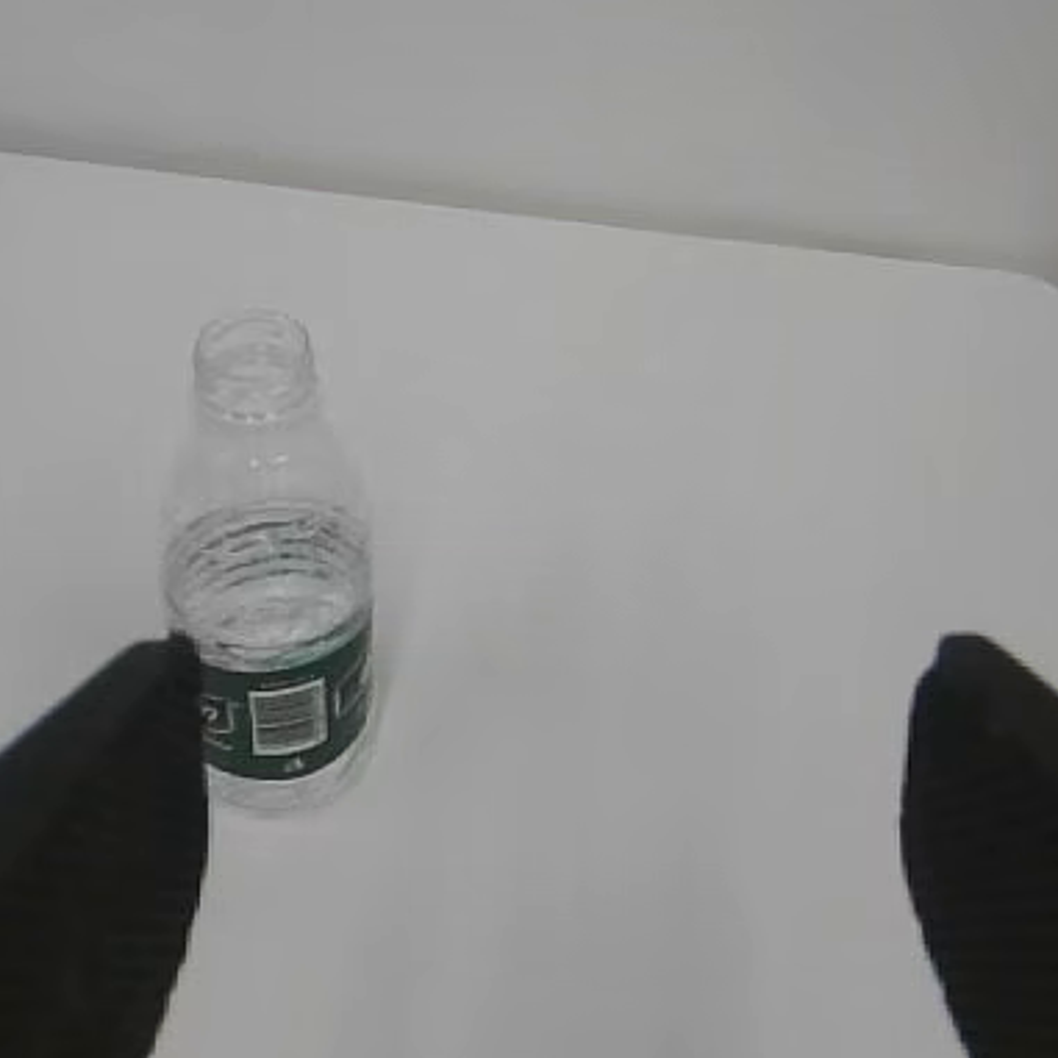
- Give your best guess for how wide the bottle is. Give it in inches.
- 2.3 in
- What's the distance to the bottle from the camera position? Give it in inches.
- 14.5 in
